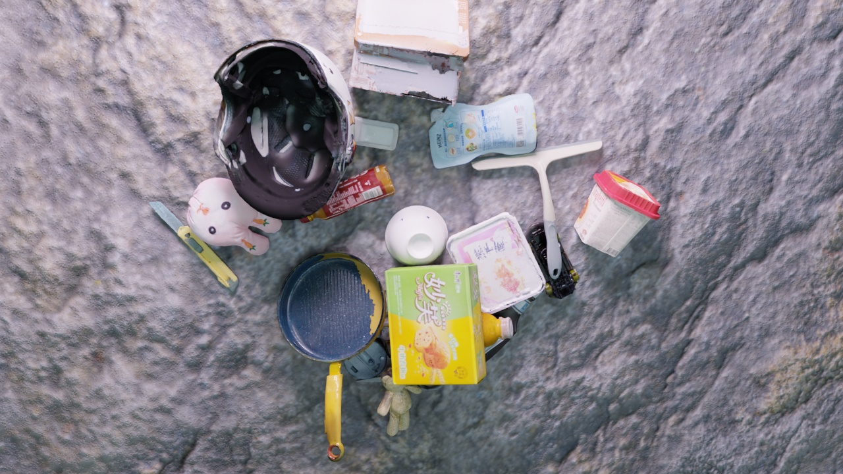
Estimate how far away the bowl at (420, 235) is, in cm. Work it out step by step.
Opposite edges: (384, 235), (448, 235)
Actual size ≈ 11.6 cm
Apparent size = 448 - 384 = 64 px
Focal length ≈ 600 px
Distance from the camera = focal length × actual size / apparent size = 600 × 11.6 / 64 = 108.8 cm
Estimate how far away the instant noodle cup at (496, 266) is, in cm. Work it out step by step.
Opposite edges: (475, 224), (515, 304)
Actual size ≈ 16.5 cm
Apparent size = √((515 - 475)² + (304 - 224)²) = 89 px
Distance from the camera = focal length × actual size / apparent size = 600 × 16.5 / 89 = 111.2 cm
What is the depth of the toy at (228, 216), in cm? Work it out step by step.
Opposite edges: (194, 191), (267, 250)
Actual size ≈ 16.6 cm
Apparent size = √((267 - 194)² + (250 - 191)²) = 94 px
Distance from the camera = focal length × actual size / apparent size = 600 × 16.6 / 94 = 106.0 cm
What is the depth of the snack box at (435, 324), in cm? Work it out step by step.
Opposite edges: (435, 265), (435, 385)
Actual size ≈ 21.3 cm
Apparent size = 385 - 265 = 120 px
Distance from the camera = focal length × actual size / apparent size = 600 × 21.3 / 120 = 106.5 cm
